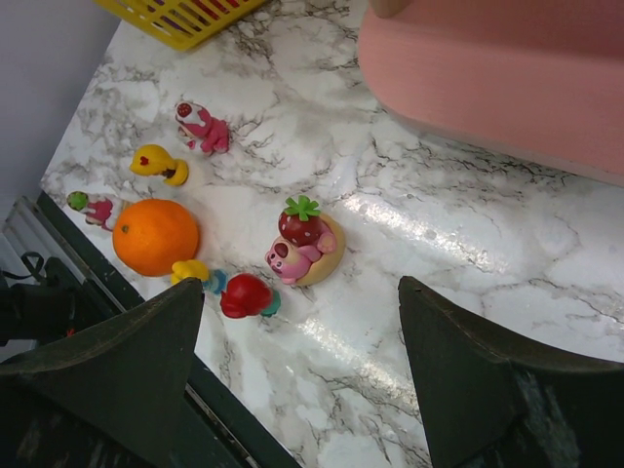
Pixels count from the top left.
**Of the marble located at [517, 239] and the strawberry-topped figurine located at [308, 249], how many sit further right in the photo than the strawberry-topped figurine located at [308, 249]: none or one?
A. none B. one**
B

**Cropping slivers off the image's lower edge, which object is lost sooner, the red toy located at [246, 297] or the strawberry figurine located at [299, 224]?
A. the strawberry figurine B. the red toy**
B

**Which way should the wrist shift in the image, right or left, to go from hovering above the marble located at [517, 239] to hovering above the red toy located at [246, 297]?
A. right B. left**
B

